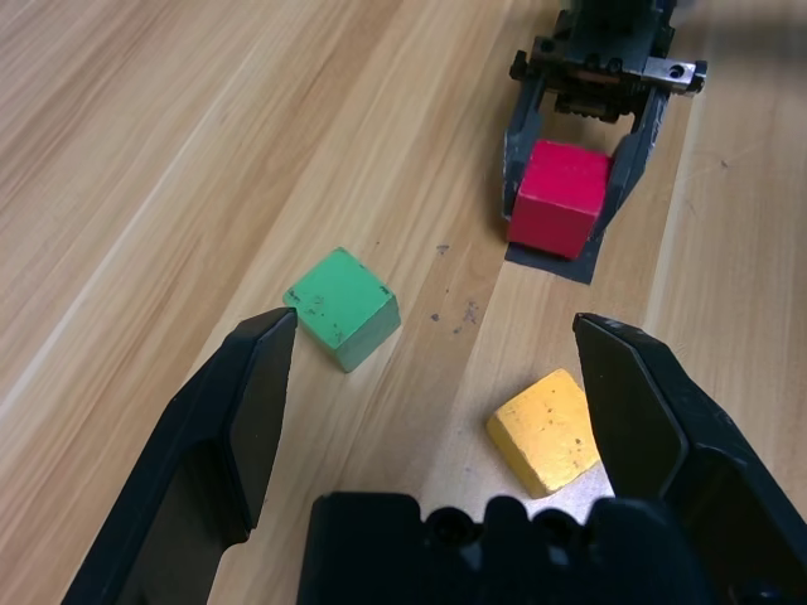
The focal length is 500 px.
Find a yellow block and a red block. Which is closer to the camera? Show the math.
Yellow block: pixel (539, 429), depth ≈ 20.7 cm
Red block: pixel (561, 194), depth ≈ 24.3 cm
Comparison: 20.7 < 24.3
Closer: yellow block
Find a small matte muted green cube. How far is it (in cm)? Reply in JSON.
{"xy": [343, 303], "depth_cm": 23.4}
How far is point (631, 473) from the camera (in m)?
0.09
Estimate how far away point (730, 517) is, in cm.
7.3
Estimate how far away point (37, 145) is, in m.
0.35
